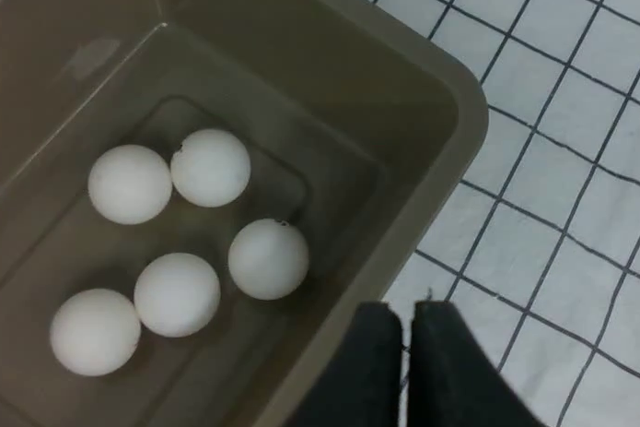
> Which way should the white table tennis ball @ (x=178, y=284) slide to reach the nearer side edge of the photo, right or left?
left
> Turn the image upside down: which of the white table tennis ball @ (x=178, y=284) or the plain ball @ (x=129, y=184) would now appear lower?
the plain ball
